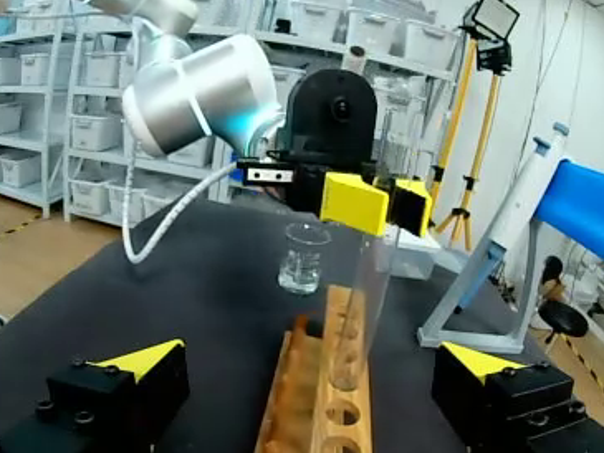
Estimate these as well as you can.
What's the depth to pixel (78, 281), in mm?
391 mm.
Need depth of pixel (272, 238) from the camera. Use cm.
65 cm.
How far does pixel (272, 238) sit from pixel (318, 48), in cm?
143 cm.
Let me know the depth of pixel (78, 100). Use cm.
222 cm.
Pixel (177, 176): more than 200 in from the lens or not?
No.
